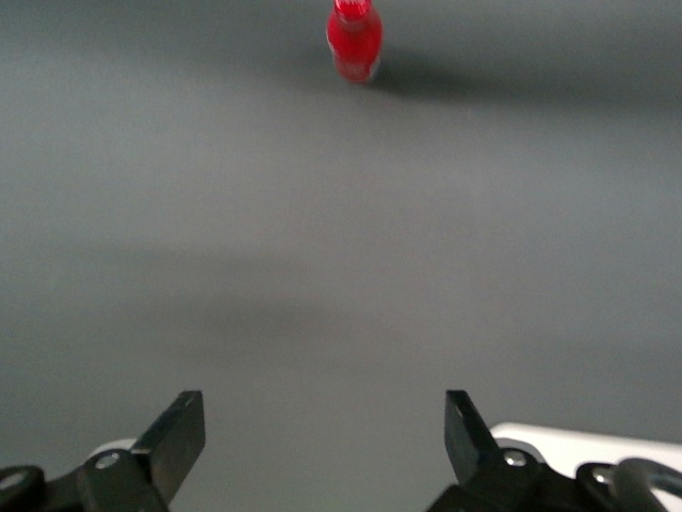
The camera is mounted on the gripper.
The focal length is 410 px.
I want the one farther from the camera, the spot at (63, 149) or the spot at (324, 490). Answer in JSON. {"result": "spot at (324, 490)"}
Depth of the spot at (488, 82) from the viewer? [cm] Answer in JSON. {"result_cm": 47.7}
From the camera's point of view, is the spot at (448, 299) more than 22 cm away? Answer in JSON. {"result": true}
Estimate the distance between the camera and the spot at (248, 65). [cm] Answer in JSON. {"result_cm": 48.2}
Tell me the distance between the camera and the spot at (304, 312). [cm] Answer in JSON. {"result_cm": 53.9}
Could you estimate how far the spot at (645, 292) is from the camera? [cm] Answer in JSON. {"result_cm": 52.0}
